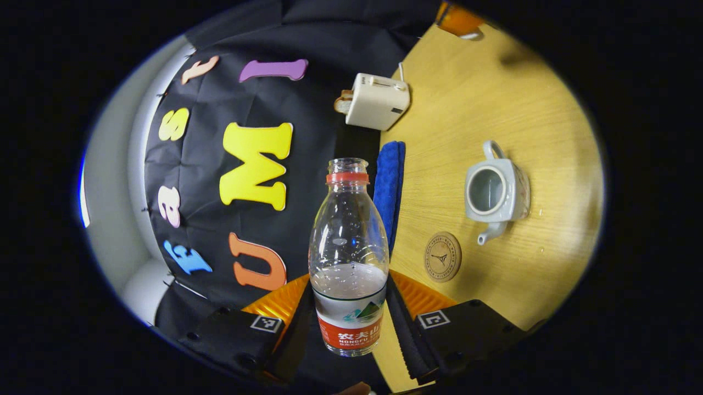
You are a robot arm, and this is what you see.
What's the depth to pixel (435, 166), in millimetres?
About 288 mm
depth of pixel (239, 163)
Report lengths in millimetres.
About 537 mm
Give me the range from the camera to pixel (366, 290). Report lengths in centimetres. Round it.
About 10 cm
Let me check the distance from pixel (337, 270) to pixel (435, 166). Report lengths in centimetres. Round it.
About 28 cm
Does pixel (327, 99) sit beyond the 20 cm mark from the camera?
Yes
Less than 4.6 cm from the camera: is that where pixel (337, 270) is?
No
